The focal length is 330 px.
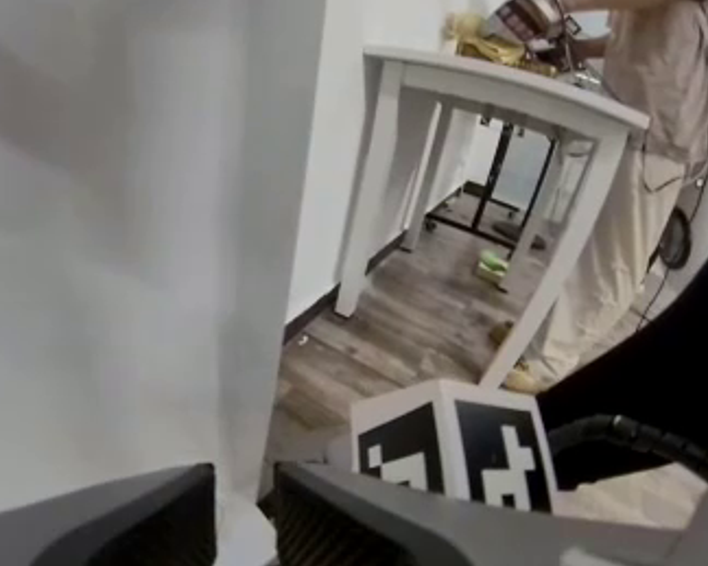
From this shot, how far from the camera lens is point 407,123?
3.666ft

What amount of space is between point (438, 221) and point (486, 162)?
1542 mm

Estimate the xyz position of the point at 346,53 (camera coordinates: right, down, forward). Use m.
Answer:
(0.009, -0.470, 0.623)

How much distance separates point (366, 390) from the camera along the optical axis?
82.9cm

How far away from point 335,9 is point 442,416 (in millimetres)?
701

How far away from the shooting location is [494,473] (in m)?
0.107

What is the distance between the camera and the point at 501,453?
11.4 centimetres

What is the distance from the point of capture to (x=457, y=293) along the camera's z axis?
1417 millimetres

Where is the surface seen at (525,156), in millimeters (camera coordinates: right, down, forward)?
(1590, -1131, 2951)

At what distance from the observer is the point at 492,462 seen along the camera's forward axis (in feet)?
0.358

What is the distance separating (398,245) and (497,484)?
157.2 cm

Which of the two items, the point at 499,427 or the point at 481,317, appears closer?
the point at 499,427

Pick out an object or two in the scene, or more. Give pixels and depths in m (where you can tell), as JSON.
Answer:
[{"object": "white table", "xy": [494, 81], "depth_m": 0.639}, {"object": "cabinet door", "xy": [293, 81]}]

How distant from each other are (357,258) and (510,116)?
0.732m

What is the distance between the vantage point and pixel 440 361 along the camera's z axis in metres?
1.008

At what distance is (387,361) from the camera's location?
3.094 ft

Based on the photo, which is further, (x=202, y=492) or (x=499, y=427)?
(x=499, y=427)
